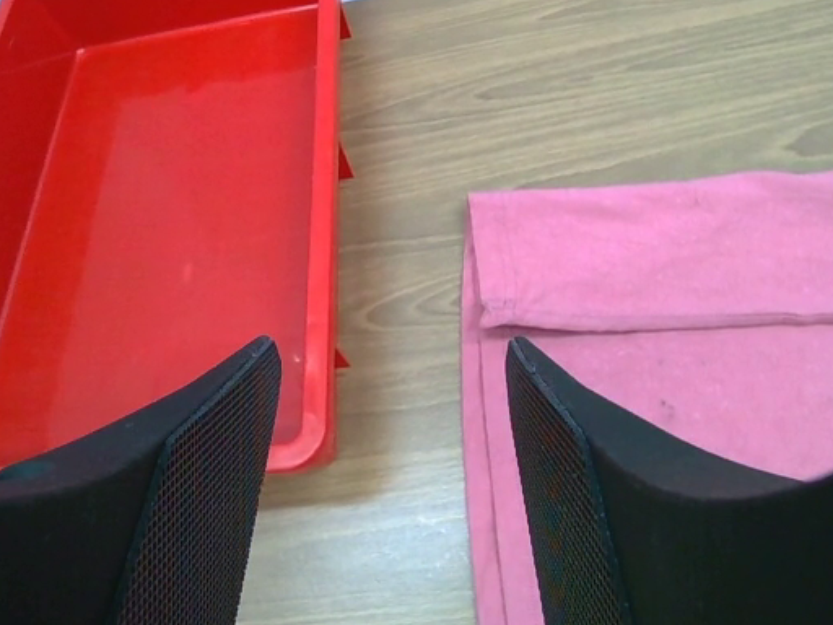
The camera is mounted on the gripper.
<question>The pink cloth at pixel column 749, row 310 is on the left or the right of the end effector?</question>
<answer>Right, that's it.</answer>
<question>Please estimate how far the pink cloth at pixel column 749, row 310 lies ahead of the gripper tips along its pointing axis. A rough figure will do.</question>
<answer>6 inches along the approach axis.</answer>
